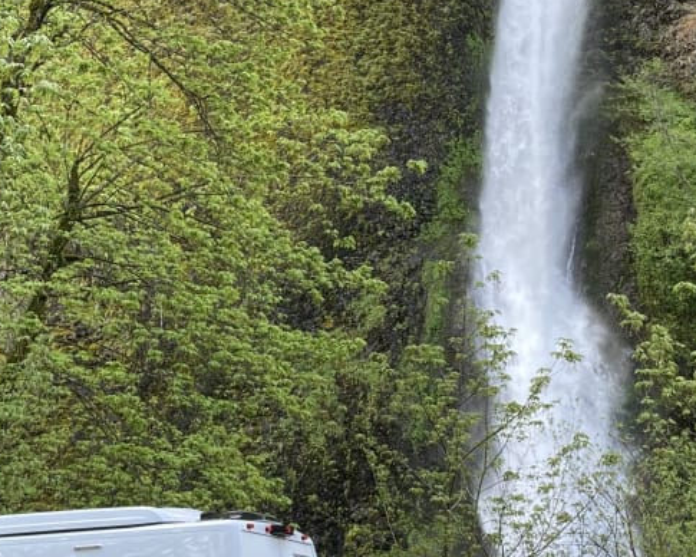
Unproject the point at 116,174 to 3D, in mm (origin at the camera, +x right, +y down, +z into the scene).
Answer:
(-3200, -1441, 18279)

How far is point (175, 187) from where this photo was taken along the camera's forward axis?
18607mm

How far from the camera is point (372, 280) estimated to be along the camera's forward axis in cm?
1919

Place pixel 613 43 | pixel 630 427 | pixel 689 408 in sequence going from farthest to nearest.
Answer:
pixel 613 43 > pixel 630 427 > pixel 689 408

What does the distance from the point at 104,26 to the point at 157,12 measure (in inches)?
48.0

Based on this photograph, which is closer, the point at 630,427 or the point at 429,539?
the point at 429,539

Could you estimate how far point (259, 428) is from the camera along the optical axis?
21282 mm

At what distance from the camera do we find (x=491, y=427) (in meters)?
26.7

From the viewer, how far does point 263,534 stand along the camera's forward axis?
33.4 feet

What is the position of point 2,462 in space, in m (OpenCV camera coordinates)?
(-4.15, 2.21, 15.83)

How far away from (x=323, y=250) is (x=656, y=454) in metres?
14.8

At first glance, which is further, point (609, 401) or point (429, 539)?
point (609, 401)

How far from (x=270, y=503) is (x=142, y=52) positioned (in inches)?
266

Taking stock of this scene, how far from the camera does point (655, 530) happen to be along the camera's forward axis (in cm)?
1614

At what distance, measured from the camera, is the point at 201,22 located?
69.5 feet

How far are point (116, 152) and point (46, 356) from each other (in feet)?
11.1

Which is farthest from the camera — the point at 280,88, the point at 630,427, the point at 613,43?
the point at 613,43

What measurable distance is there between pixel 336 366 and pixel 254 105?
465 cm

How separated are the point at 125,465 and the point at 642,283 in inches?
677

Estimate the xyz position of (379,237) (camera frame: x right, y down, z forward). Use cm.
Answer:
(77, -100, 3216)

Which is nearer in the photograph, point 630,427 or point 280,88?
point 280,88

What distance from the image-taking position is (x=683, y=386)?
15940 millimetres

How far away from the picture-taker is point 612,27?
120 feet
